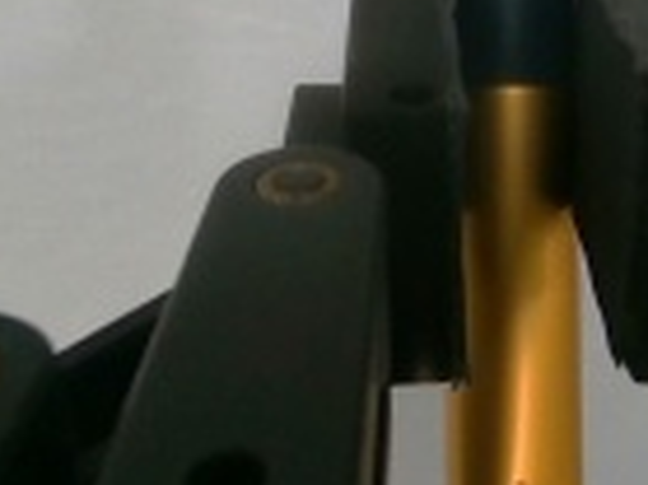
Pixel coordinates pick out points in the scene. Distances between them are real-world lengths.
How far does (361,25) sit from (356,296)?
0.038 m

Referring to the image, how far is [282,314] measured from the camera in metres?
0.067

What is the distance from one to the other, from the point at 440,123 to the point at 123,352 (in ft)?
0.100

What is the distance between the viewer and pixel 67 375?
2.96 inches

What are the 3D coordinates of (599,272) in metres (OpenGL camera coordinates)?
(0.026, -0.003, -0.095)

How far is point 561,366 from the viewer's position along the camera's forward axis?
106mm

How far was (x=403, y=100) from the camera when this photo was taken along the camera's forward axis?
0.087 m

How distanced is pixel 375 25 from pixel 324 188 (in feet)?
0.078

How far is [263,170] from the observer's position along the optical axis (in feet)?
0.269

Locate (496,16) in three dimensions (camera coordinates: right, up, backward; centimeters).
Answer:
(1.8, 2.4, -10.3)

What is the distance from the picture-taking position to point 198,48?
155 millimetres

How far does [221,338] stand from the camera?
0.216ft

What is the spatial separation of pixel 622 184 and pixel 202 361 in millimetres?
42

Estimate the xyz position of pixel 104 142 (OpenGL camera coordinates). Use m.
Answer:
(-0.032, 0.015, -0.156)

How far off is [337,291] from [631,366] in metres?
0.035

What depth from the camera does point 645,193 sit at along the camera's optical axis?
0.271 feet

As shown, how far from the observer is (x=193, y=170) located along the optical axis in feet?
0.514
